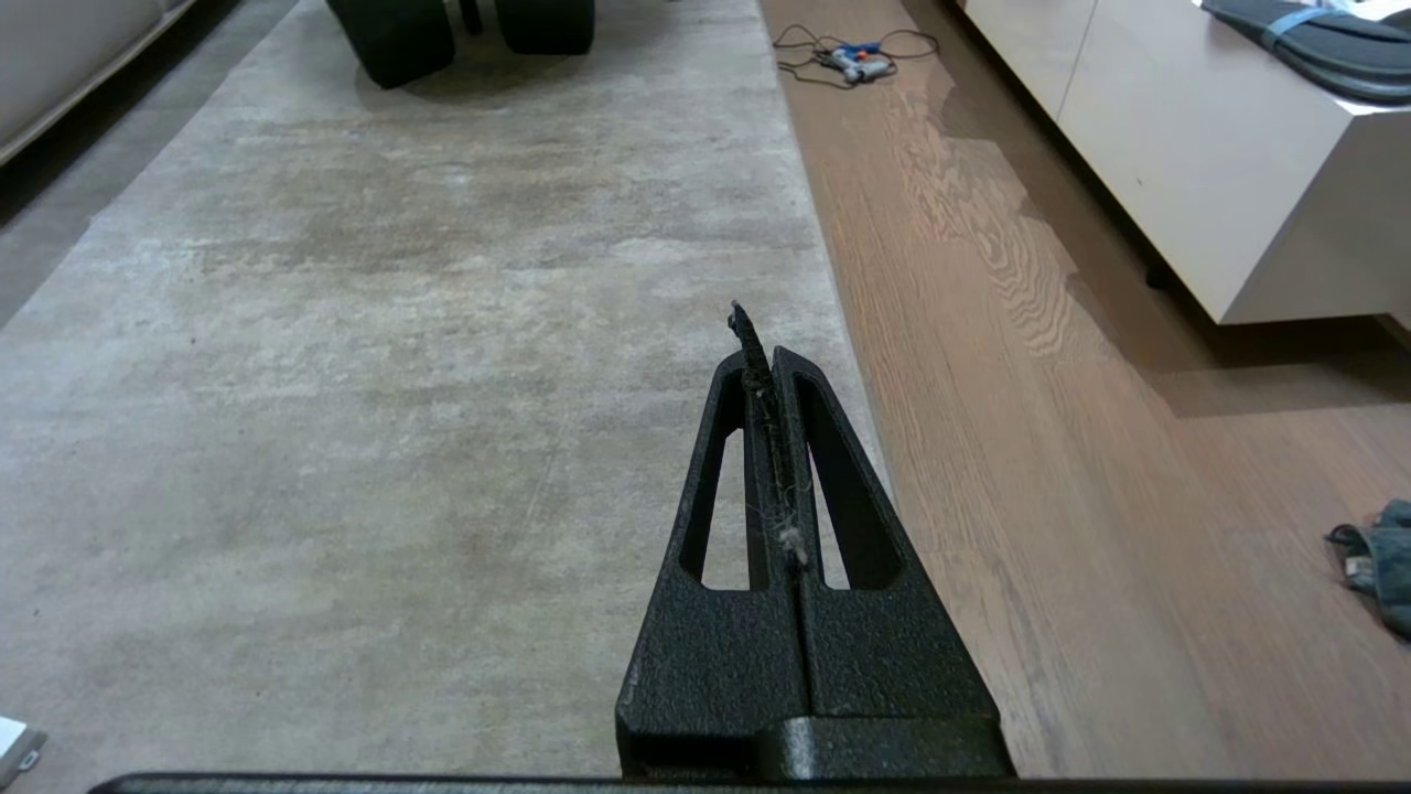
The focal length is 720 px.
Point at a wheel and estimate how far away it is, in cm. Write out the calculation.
Pixel: (404, 31)
Edges: (352, 44), (453, 44)
Apparent span = 453 - 352 = 101 px
True span ≈ 24.3 cm
Depth = focal length * true span / apparent span = 720 * 24.3 / 101 = 173.2 cm
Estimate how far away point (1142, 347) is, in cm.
108.7
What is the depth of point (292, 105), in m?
1.720
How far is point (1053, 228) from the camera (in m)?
1.301
